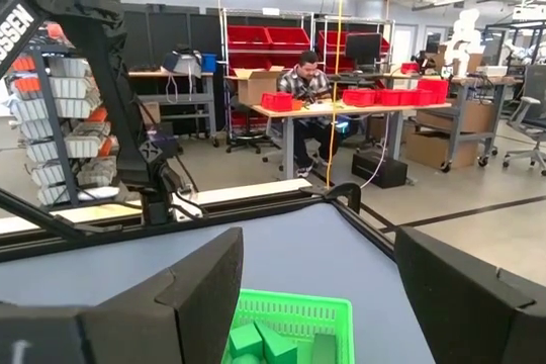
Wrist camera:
Which way should the gripper move sideways to get away from the green block at (280, 348), left or right?
Answer:
Right.
Left or right: which lateral move takes the gripper away from the green brick at (325, 349)?
Answer:
Left.
For the green brick at (325, 349) to reach the location of the green tray at (300, 316), what distances along the camera's left/right, up/down and forward/back are needed?
Answer:
Left 0.026 m; up 0.029 m; forward 0.018 m.
